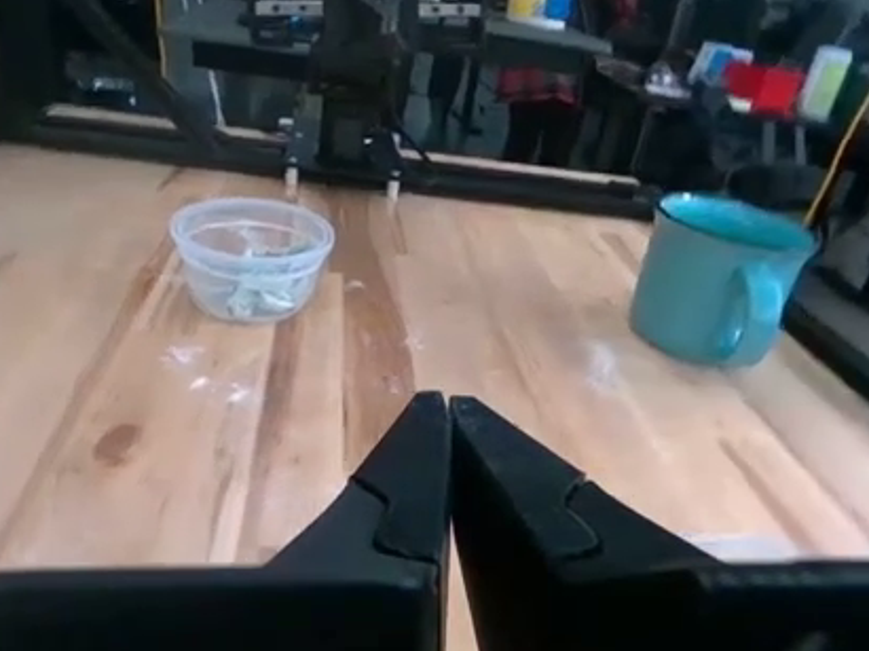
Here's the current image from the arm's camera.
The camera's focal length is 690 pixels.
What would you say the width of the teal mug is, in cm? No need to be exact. 10 centimetres.
